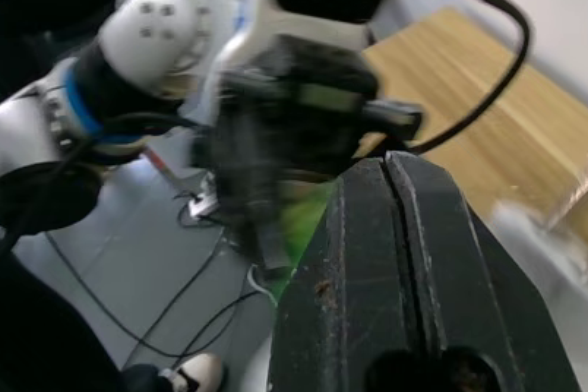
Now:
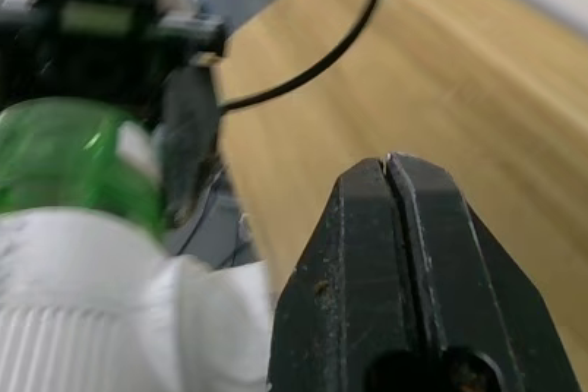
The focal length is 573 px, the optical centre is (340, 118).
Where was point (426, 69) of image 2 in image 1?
[489, 159]
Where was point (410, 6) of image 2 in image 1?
[475, 93]
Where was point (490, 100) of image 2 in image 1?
[554, 201]
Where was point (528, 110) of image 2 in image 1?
out of view
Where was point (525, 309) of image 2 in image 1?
on the gripper
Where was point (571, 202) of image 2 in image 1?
out of view
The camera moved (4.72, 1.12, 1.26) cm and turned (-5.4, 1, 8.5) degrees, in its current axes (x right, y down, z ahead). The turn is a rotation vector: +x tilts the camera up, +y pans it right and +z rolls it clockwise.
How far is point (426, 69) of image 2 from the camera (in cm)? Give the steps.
Same point in image 1: (489, 159)
Lens distortion: small
Without the rotation = (489, 159) rotated by (5.4, -1, -8.5) degrees = (479, 83)
Shift in x = 479 - 426 = 53 px
Pixels from centre = 479 - 340 = 139 px
Depth = (focal length × move right - pixels from centre × move ahead) / shift = (573 × 4.72 - 139 × 1.26) / 53 = (2704.56 - 175.14) / 53 = 2529.42 / 53 = 47.7 cm
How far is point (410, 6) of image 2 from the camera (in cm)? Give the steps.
Same point in image 1: (475, 93)
Lens distortion: small
Without the rotation = (475, 93) rotated by (5.4, -1, -8.5) degrees = (457, 20)
Shift in x = 457 - 410 = 47 px
Pixels from centre = 457 - 340 = 117 px
Depth = (focal length × move right - pixels from centre × move ahead) / shift = (573 × 4.72 - 117 × 1.26) / 47 = (2704.56 - 147.42) / 47 = 2557.14 / 47 = 54.4 cm
